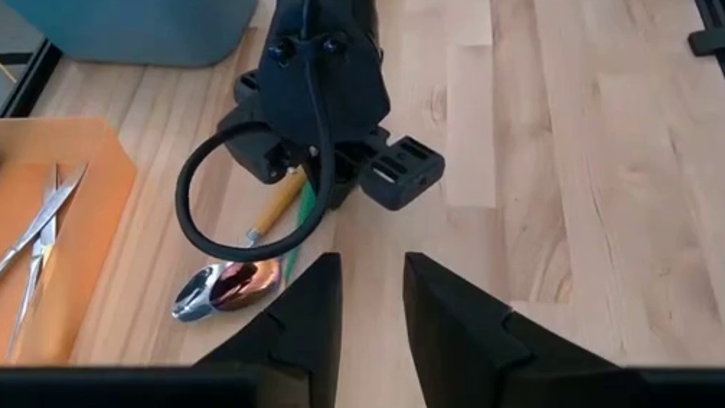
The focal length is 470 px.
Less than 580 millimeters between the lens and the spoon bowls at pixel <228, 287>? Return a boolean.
true

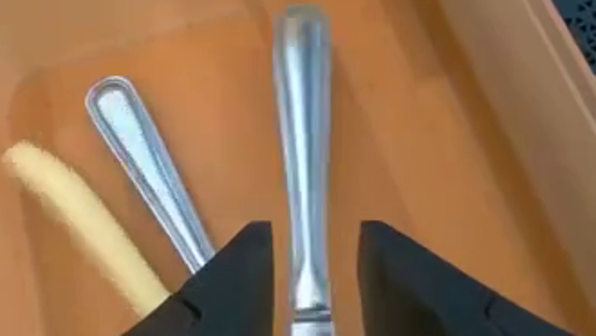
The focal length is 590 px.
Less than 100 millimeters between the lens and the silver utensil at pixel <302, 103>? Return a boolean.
false

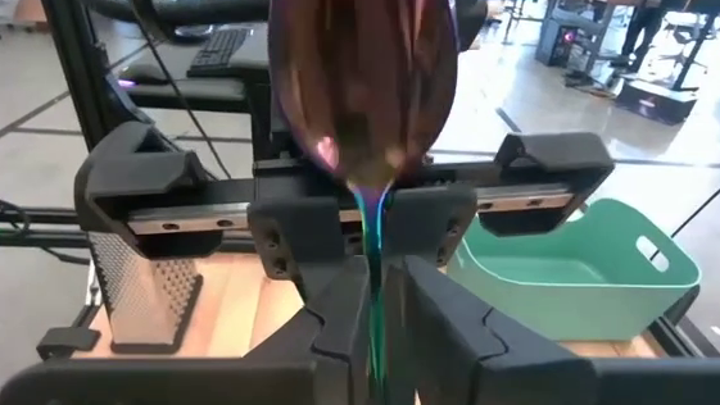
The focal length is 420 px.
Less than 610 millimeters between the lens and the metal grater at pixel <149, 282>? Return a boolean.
true

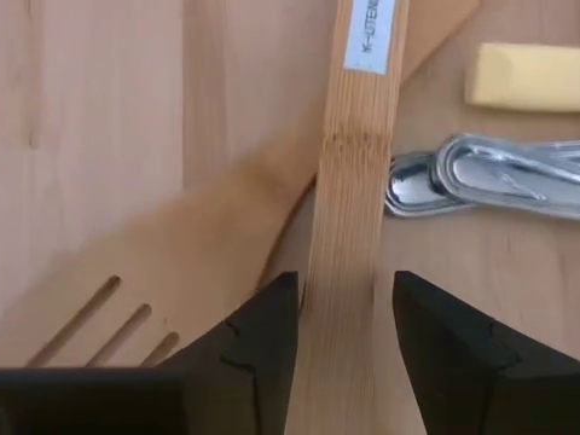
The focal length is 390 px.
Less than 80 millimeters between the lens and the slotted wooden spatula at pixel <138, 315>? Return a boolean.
false

